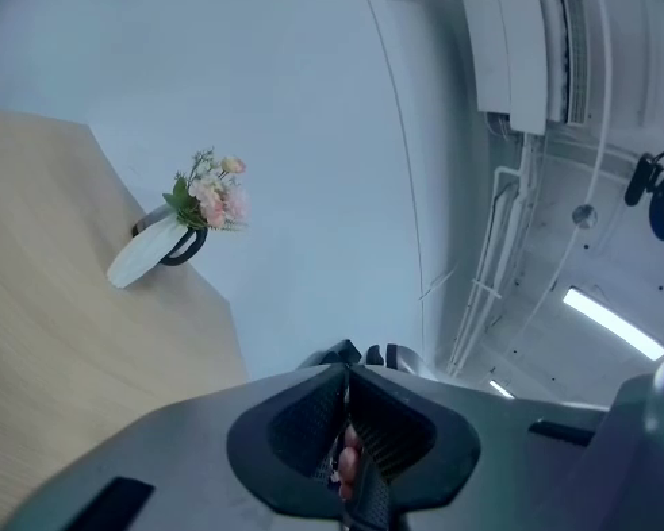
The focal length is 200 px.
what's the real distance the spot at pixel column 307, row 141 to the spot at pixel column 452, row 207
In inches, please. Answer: 59.1
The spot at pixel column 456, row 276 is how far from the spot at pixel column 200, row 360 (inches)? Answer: 112.1
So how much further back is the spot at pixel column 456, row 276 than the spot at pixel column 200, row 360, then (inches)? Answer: 78.9
